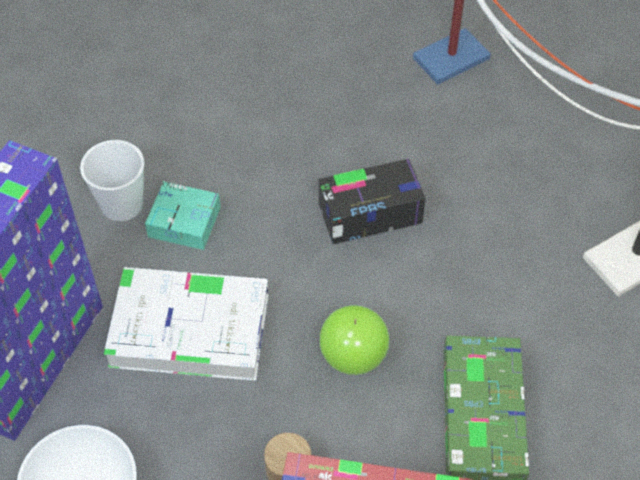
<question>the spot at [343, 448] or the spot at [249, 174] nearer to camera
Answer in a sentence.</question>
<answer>Of the spot at [343, 448] and the spot at [249, 174], the shallower in depth is the spot at [343, 448].</answer>
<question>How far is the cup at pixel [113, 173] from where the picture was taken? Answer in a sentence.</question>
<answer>Looking through the camera, the cup at pixel [113, 173] is about 1.49 m away.</answer>
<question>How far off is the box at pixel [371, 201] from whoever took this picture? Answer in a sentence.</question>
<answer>Looking through the camera, the box at pixel [371, 201] is about 1.43 m away.</answer>
